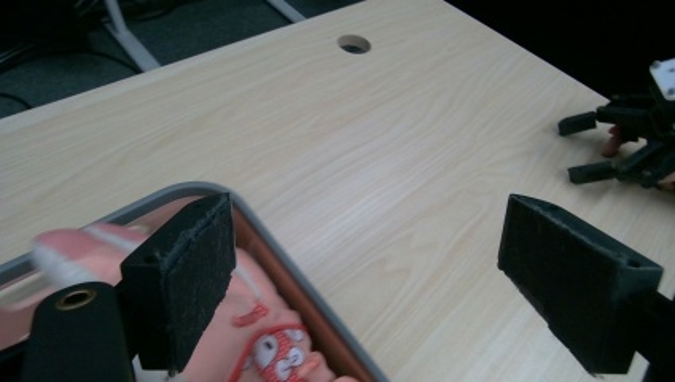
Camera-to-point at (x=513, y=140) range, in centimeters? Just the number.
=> 42.9
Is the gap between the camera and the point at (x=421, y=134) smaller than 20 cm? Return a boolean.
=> False
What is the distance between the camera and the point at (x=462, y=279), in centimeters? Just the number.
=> 30.7
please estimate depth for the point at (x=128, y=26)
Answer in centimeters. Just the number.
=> 145.5
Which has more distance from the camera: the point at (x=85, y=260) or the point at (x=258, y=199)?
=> point at (x=258, y=199)
